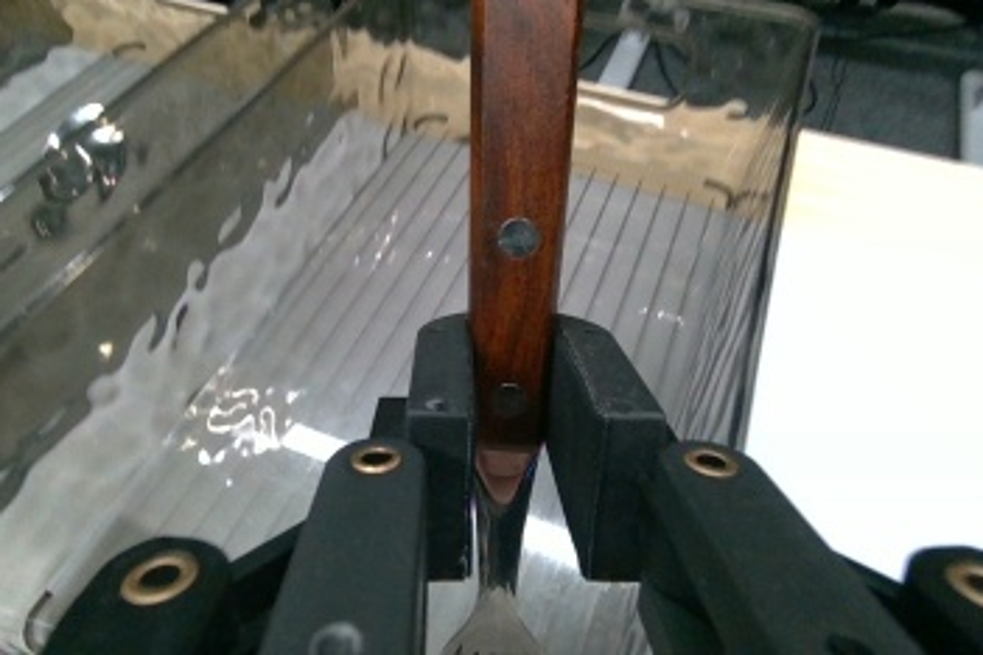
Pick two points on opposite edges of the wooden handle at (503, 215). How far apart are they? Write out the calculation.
Real span ~ 1.2 cm
Edges: (471, 214), (563, 217)
Apparent span = sqrt((563 - 471)**2 + (217 - 214)**2) = 92 px
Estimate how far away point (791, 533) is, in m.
0.057
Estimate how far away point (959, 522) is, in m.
0.179
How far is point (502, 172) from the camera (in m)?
0.077
